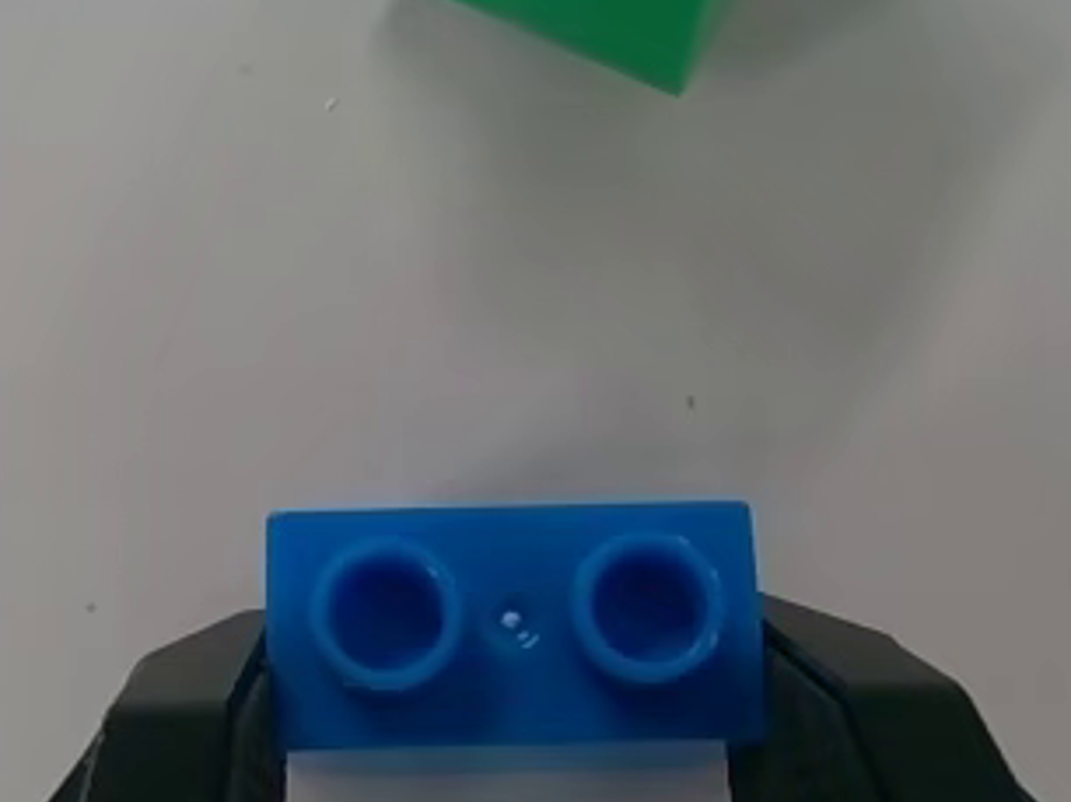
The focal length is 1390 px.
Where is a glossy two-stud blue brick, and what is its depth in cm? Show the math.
Location: (428, 625)
Edge pixels: (267, 630), (760, 620)
Apparent size = sqrt((760 - 267)^2 + (630 - 620)^2) = 493 px
Actual size: about 3.2 cm
Distance = focal length * actual size / apparent size = 1390 * 3.2 / 493 = 9.0 cm
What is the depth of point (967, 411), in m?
0.113
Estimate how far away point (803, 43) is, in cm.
12.0
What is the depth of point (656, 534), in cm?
8.9
